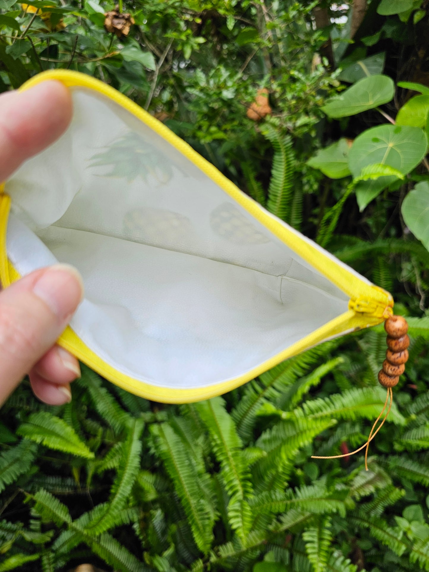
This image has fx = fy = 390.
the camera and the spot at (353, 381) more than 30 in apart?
no
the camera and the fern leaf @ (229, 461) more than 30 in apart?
no
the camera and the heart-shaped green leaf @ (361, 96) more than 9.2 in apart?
yes
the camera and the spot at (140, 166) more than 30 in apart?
no
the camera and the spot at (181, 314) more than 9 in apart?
yes
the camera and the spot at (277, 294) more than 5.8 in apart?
yes
